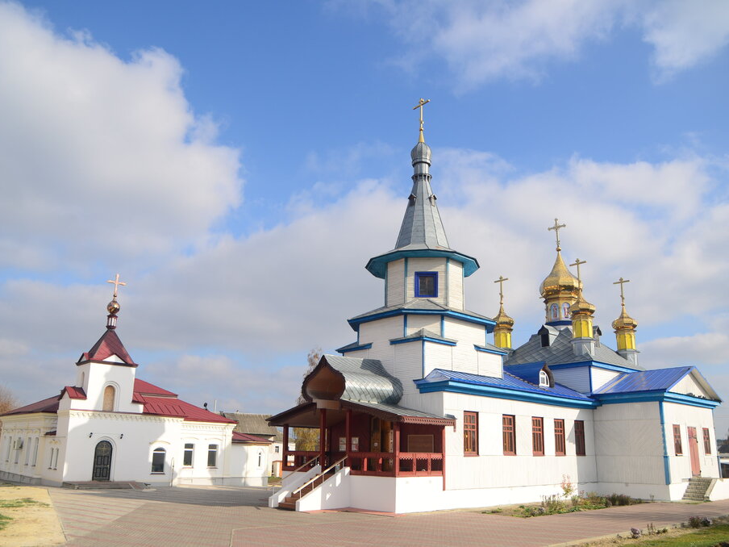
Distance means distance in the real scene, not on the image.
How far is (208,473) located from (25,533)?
17705 mm

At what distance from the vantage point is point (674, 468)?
2345 centimetres

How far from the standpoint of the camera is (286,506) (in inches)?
666

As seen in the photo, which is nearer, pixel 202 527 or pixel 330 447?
pixel 202 527

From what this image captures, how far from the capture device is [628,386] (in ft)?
83.6

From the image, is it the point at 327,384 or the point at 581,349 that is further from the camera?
the point at 581,349

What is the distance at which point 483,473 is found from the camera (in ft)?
62.6

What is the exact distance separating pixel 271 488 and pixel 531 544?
18592mm

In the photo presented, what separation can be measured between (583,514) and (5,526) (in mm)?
14778

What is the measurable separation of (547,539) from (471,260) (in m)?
12.0

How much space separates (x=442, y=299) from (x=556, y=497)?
783cm

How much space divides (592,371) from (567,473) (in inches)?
201

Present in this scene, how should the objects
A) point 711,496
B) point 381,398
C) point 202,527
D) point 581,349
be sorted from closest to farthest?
point 202,527 < point 381,398 < point 711,496 < point 581,349

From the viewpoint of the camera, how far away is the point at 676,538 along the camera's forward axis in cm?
1290

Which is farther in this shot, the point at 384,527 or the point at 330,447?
the point at 330,447

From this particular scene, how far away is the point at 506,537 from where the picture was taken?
12632mm

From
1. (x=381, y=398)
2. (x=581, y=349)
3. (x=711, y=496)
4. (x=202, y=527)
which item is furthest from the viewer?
(x=581, y=349)

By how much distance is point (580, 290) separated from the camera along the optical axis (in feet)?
106

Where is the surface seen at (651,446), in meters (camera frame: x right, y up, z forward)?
(11.00, -6.64, 23.75)

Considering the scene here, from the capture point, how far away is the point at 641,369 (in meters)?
30.1

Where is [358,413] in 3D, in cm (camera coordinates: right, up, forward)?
(-20, -462, 2025)

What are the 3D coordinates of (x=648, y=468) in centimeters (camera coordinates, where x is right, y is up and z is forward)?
(1084, -744, 2361)

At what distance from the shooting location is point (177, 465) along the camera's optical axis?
2774 centimetres
